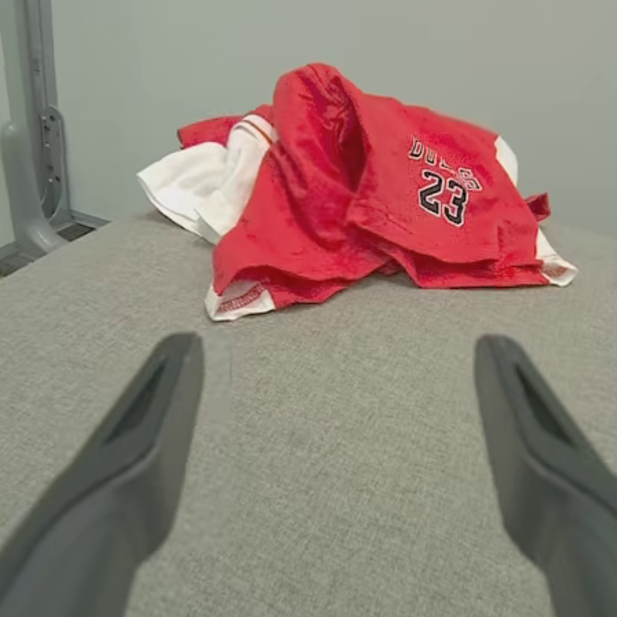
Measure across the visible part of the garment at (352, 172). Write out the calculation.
Real span ~ 11.9 cm
Edge pixels: (342, 75), (363, 275)
Span in the image = sqrt((363 - 342)**2 + (275 - 75)**2) = 201 px
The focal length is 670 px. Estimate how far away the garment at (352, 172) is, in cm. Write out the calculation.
Depth = focal length * real span / span in the image = 670 * 11.9 / 201 = 39.7 cm
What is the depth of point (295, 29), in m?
0.798
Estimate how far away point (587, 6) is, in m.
0.678
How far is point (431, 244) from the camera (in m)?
0.390
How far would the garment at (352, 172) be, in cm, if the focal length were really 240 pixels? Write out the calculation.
Depth = focal length * real span / span in the image = 240 * 11.9 / 201 = 14.2 cm
